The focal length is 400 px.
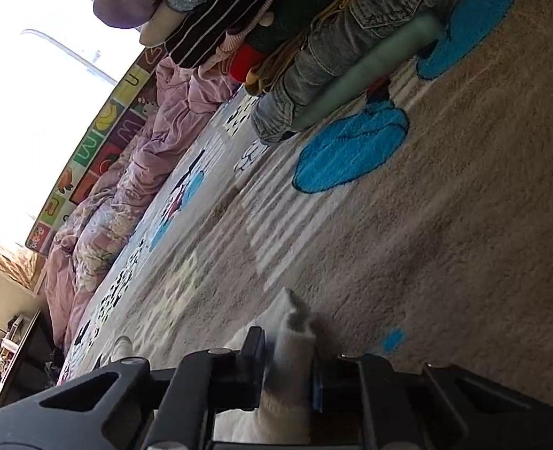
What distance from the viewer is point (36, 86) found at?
1516 millimetres

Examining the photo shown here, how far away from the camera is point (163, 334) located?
14.58 inches

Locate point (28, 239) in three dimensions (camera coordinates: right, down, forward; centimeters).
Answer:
(-121.8, 5.9, 167.8)

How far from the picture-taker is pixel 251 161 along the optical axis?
0.451 m

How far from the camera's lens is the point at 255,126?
1.212 feet

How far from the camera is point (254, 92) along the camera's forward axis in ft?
1.092

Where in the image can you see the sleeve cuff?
(292, 351)

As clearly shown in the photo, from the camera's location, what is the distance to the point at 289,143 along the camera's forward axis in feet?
1.254

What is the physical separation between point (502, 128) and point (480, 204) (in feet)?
0.118

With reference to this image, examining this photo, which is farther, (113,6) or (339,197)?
(113,6)

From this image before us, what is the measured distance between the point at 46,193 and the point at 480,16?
1.955m

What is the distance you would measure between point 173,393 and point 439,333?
82mm

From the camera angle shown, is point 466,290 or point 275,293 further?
point 275,293

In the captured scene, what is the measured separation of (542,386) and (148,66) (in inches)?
69.86

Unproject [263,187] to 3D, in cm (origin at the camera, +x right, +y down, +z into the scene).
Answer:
(-1.2, -3.5, 36.1)

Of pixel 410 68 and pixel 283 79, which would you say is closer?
pixel 410 68

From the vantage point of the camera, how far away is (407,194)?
0.548ft

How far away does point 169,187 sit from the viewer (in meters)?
1.170
